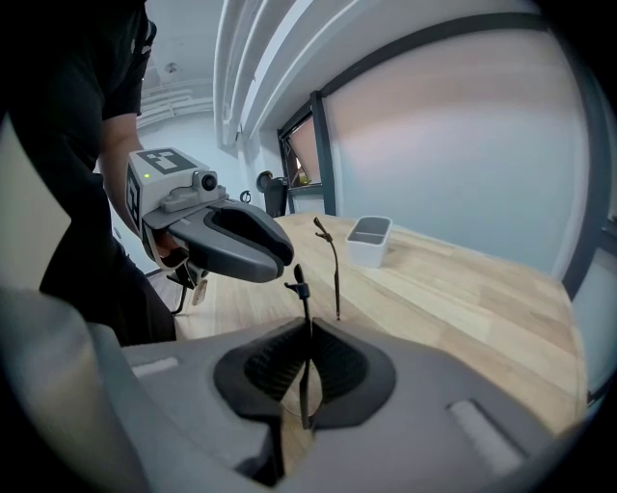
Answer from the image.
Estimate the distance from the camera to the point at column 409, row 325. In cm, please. Estimated at 17.4 cm.
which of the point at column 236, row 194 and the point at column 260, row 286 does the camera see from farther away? My answer is the point at column 236, row 194.
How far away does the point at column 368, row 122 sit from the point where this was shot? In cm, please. 77.6 cm.
